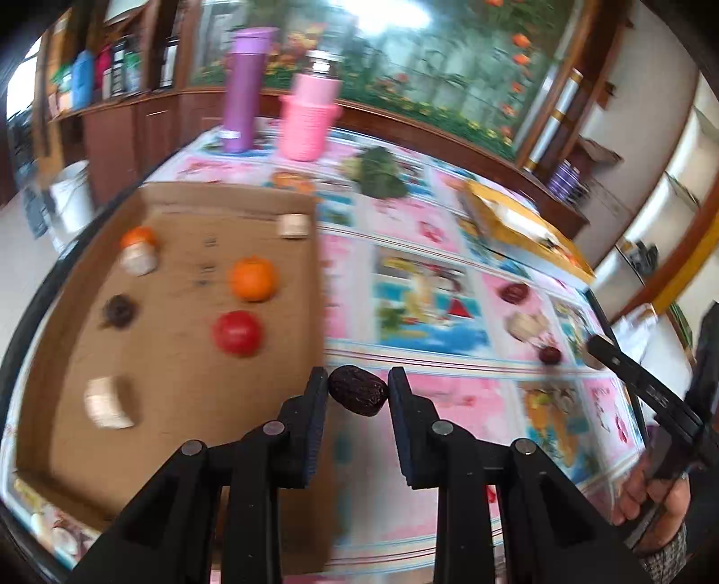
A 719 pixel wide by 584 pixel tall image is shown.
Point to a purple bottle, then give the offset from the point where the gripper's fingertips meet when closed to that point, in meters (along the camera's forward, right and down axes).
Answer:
(245, 90), offset (0.171, -0.171, -0.357)

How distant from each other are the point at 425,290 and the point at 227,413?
0.214 m

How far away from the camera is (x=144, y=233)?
18.6 centimetres

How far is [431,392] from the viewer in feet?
0.667

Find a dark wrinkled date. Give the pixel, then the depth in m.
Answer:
(358, 396), 0.113 m

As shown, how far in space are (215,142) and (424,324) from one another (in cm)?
45.7

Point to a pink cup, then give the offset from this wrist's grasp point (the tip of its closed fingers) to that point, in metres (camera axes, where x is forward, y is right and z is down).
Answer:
(308, 117), offset (0.208, -0.073, -0.309)

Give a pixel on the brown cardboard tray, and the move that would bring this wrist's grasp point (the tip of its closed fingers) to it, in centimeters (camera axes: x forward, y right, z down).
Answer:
(180, 382), offset (1.7, -11.6, 1.8)

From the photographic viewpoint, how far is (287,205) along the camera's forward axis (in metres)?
0.264

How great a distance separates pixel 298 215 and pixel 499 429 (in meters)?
0.270

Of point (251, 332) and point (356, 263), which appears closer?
point (251, 332)

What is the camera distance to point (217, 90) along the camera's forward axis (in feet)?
2.802

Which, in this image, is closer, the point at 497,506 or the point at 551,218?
the point at 497,506

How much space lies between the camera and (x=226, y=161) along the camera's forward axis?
1.146 ft

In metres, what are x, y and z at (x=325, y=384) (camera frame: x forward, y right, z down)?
(0.112, -0.014, 0.034)

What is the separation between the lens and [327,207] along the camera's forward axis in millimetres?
326

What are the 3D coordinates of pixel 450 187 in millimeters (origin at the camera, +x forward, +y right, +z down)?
(498, 184, -231)

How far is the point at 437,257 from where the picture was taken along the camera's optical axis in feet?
1.056

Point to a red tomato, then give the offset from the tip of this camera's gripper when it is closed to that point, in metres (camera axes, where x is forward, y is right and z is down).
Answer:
(237, 333), offset (0.029, -0.075, -0.016)

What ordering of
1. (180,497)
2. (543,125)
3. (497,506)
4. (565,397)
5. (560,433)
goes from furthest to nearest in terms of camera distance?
(543,125) → (565,397) → (560,433) → (497,506) → (180,497)

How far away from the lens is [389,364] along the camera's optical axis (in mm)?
210

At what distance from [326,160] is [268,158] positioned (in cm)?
9.8
